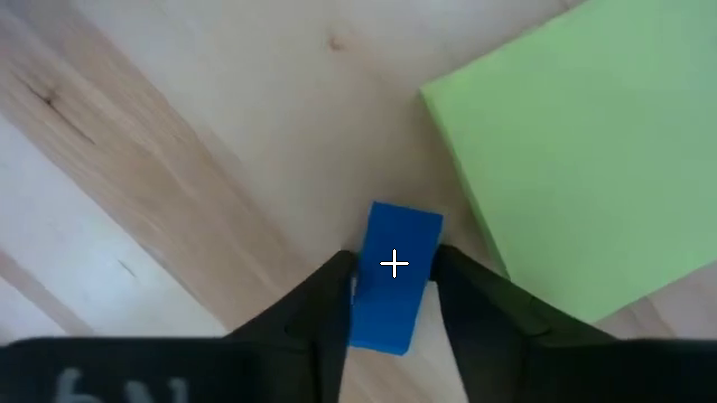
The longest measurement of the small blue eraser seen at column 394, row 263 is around 38 mm.
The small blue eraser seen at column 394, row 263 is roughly 18 mm across.
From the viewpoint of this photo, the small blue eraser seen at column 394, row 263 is 94 mm away.
